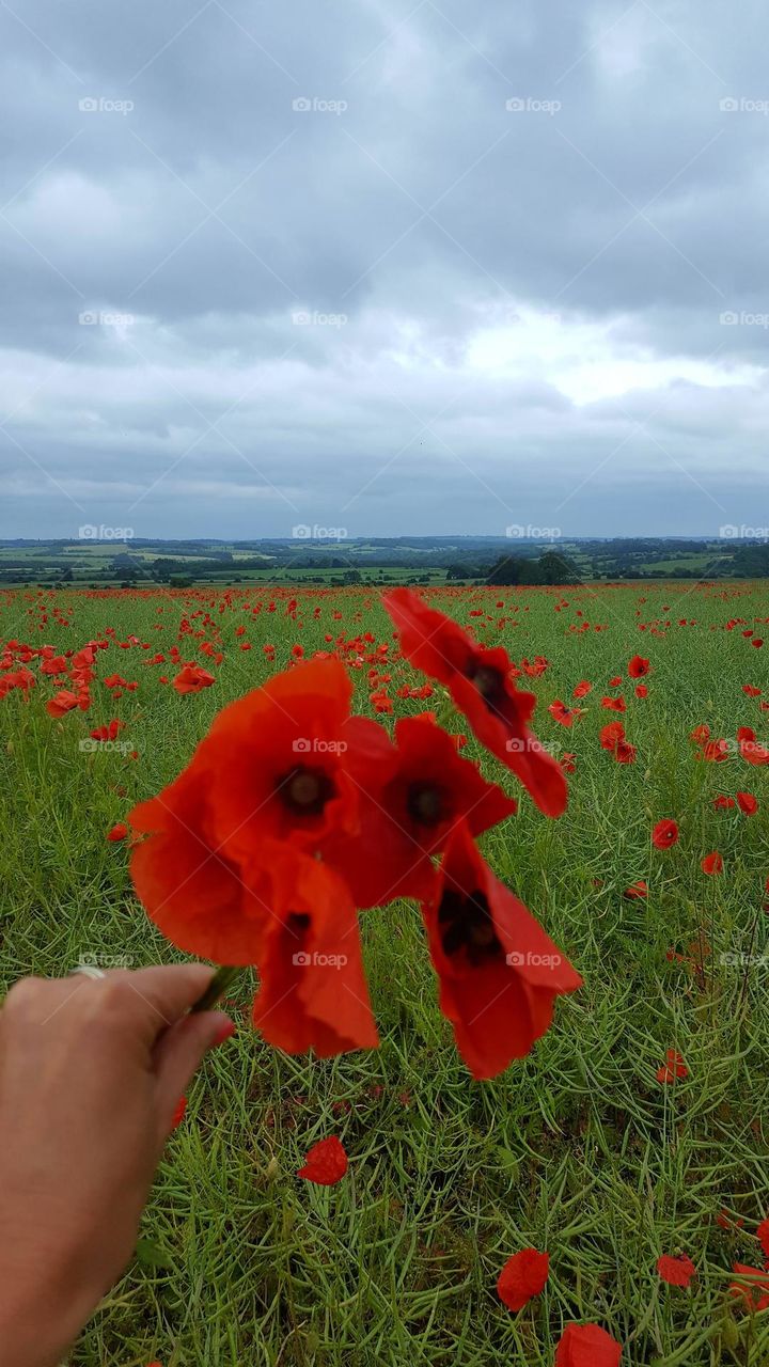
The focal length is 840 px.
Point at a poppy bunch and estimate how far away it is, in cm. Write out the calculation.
Location: (359, 848)
Endpoints: (194, 753), (577, 975)
Span in pixels = √((577 - 194)² + (975 - 753)²) = 443 px
Actual span ≈ 13.1 cm
Depth = focal length · actual span / span in pixels = 840 · 13.1 / 443 = 24.8 cm
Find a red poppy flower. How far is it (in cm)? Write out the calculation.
Location: (491, 962)
Endpoints: (456, 829), (516, 1055)
Span in pixels = √((516 - 456)² + (1055 - 829)²) = 234 px
Actual span ≈ 7.1 cm
Depth = focal length · actual span / span in pixels = 840 · 7.1 / 234 = 25.5 cm
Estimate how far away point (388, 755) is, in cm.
25.6
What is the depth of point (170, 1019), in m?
0.26
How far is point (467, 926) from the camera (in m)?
0.27
